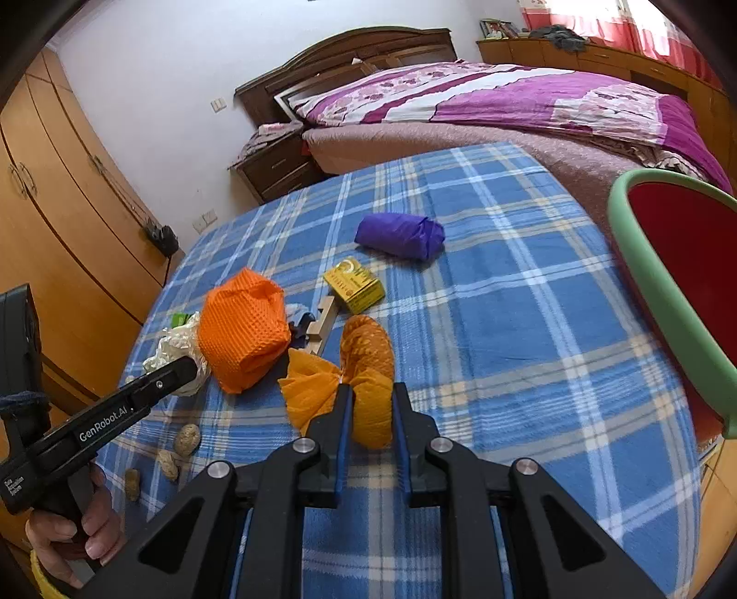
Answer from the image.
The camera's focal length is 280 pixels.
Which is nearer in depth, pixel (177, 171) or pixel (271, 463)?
Pixel (271, 463)
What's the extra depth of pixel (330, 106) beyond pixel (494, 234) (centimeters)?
113.5cm
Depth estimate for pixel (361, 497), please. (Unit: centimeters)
11.7cm
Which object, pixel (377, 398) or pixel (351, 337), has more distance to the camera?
Pixel (351, 337)
